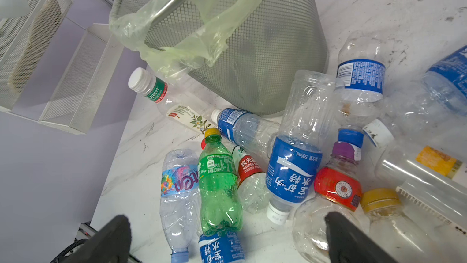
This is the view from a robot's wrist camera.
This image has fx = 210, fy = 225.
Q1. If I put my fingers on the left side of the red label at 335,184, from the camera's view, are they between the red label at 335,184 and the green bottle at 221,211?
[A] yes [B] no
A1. [A]

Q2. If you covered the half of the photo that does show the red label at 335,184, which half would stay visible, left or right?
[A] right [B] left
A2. [B]

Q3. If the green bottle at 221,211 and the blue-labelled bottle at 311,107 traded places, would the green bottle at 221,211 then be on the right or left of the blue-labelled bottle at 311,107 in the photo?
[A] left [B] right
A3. [B]

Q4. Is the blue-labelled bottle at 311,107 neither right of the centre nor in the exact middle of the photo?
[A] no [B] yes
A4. [A]

